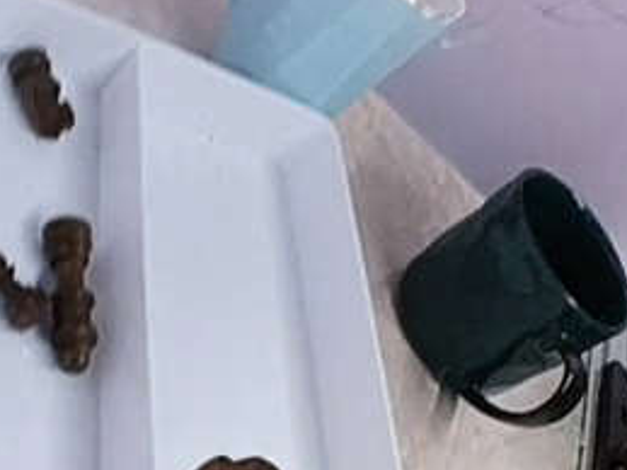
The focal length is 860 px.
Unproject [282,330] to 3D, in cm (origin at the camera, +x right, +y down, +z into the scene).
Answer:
(-1.3, 4.0, 35.5)

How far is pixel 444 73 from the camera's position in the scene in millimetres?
593

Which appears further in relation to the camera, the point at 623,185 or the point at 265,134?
the point at 623,185

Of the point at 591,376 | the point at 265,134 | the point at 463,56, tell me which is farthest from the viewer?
the point at 463,56

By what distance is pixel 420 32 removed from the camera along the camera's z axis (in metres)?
0.361

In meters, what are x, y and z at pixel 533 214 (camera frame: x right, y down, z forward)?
(0.111, -0.010, 0.422)

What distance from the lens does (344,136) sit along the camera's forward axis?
0.475m

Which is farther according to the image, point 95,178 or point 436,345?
point 436,345

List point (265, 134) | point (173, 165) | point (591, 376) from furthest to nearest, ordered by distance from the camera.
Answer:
point (591, 376), point (265, 134), point (173, 165)

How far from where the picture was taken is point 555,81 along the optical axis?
575 mm

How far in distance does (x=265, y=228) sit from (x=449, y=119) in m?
0.273

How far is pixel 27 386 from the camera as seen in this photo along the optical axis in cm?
25.9

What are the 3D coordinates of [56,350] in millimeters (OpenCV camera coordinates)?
(-84, 38, 270)

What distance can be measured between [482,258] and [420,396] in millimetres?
71

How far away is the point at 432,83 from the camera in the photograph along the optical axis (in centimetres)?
59.9

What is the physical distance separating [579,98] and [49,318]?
1.398 feet

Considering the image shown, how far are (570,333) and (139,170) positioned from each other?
20.2cm

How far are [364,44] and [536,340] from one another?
152 millimetres

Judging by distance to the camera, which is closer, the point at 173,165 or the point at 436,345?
the point at 173,165

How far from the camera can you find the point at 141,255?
11.29 inches

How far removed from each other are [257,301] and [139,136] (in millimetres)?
86

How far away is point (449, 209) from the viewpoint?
512 millimetres

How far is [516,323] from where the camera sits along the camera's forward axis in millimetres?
378
